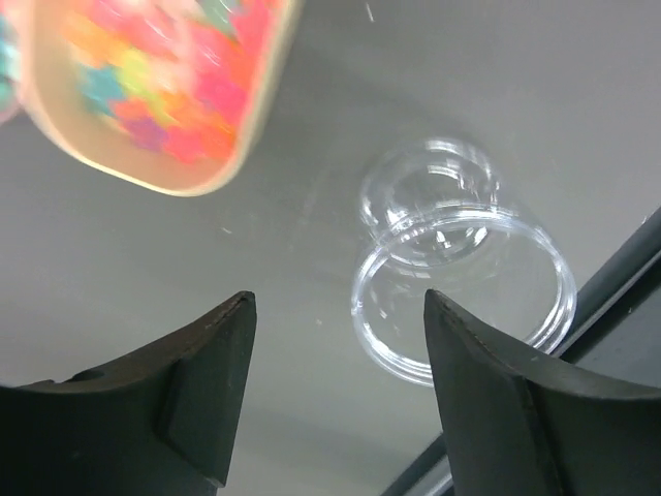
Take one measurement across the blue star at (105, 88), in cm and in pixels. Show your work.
Actual size ≈ 1.8 cm
Endpoints: (87, 97), (118, 82)
Size in pixels = √((118 - 87)² + (97 - 82)²) = 34 px
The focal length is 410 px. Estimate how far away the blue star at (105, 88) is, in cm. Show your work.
Distance = focal length × actual size / size in pixels = 410 × 1.8 / 34 = 21.7 cm
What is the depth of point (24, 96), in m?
0.187
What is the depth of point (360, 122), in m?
0.219
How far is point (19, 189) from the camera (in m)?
0.256
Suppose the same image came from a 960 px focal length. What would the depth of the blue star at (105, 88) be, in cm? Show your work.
Distance = focal length × actual size / size in pixels = 960 × 1.8 / 34 = 50.8 cm
